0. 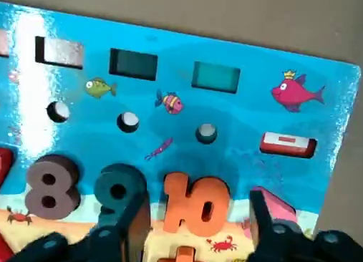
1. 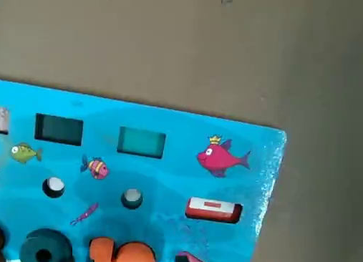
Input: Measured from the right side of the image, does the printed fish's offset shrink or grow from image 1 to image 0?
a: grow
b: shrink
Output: b: shrink
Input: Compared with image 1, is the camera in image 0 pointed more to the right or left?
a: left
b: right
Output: a: left
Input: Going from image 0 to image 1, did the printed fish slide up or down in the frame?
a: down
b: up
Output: a: down
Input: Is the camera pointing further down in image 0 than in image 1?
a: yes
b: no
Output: a: yes
